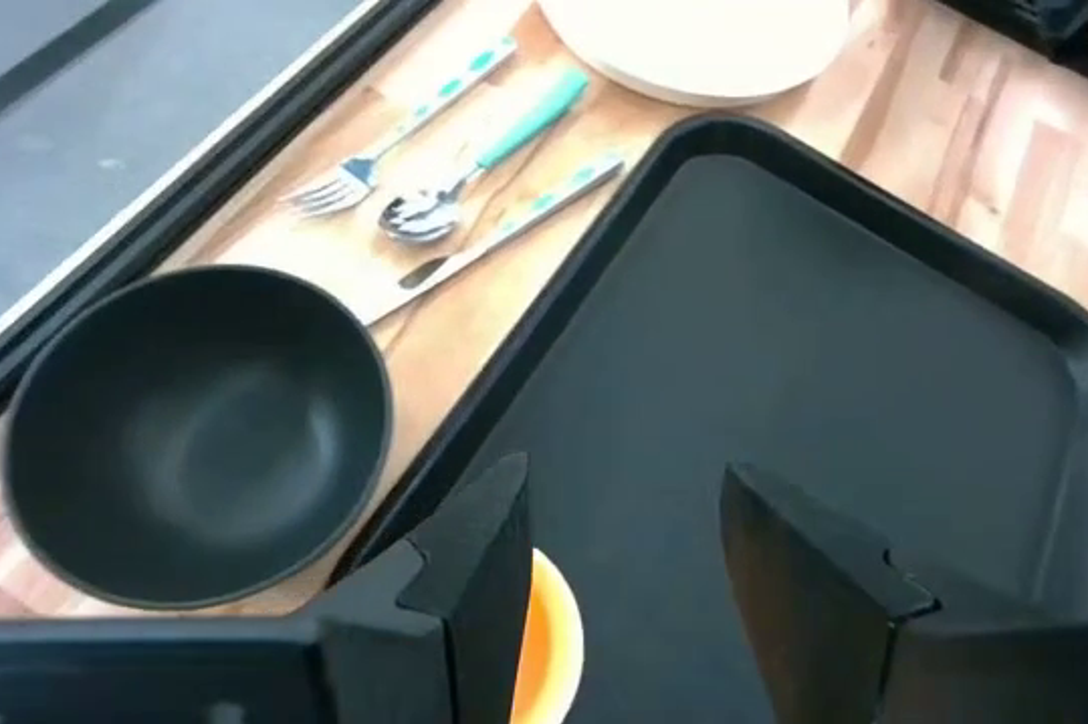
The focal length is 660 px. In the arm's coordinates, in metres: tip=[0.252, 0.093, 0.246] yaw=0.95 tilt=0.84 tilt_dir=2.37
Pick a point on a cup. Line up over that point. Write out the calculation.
Cup: pixel (548, 634)
Spot straight below the gripper: (511, 639)
Offset right in the picture ≈ 0.010 m
Offset up in the picture ≈ -0.005 m
Picture right, in the arm's axes = (cos(yaw), sin(yaw)) = (cos(0.95), sin(0.95)) = (0.582, 0.813)
Picture up, in the arm's axes = (-sin(yaw), cos(yaw)) = (-0.813, 0.582)
Move = offset right * picture right + offset up * picture up = 0.010 * (0.582, 0.813) + (-0.005) * (-0.813, 0.582) = (0.010, 0.005) m
Target = tip + move = (0.252, 0.093) + (0.010, 0.005) = (0.262, 0.098) m
Length of the move = sqrt(0.010^2 + 0.005^2) = 0.011 m
Already lined up (within 0.02 m)? 0.011 < 0.02, so yes
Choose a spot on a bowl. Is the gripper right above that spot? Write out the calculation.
Bowl: pixel (200, 462)
Spot straight below the gripper: (511, 639)
Offset right in the picture ≈ -0.168 m
Offset up in the picture ≈ 0.082 m
Picture right, in the arm's axes = (cos(yaw), sin(yaw)) = (cos(0.95), sin(0.95)) = (0.582, 0.813)
Picture up, in the arm's axes = (-sin(yaw), cos(yaw)) = (-0.813, 0.582)
Move = offset right * picture right + offset up * picture up = -0.168 * (0.582, 0.813) + 0.082 * (-0.813, 0.582) = (-0.164, -0.089) m
Target = tip + move = (0.252, 0.093) + (-0.164, -0.089) = (0.088, 0.004) m
Length of the move = sqrt((-0.164)^2 + (-0.089)^2) = 0.187 m
Lined up (within 0.02 m)? 0.187 >= 0.02, so no
